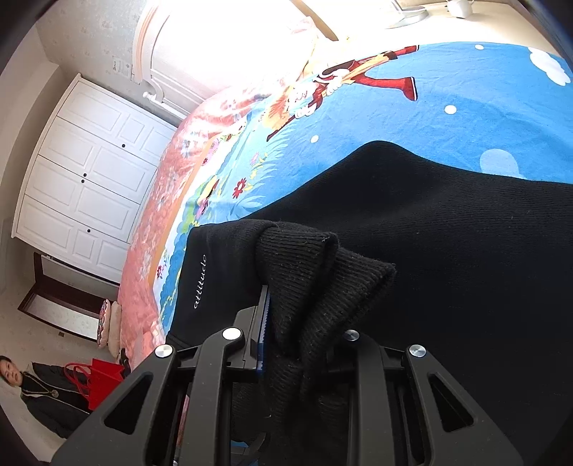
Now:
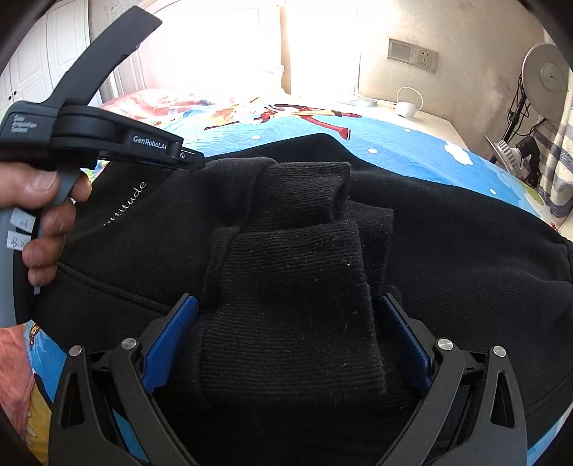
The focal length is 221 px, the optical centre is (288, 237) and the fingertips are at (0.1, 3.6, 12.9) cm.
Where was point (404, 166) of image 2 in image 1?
[496, 127]
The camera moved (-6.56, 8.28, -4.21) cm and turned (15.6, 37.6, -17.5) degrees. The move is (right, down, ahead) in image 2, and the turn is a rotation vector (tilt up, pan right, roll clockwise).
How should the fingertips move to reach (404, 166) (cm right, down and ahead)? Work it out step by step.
Same point in image 1: (496, 127)
Lens distortion: too large to triangulate
Depth by eye ≈ 23.8 cm
Right of the camera ≈ 14.5 cm
Down from the camera ≈ -8.9 cm
Offset = (right, down, depth) − fingertips = (14.5, -8.9, 23.8) − (0.1, 3.6, 12.9) = (14.4, -12.5, 10.9) cm
If I closed now, would that point be between the fingertips? no
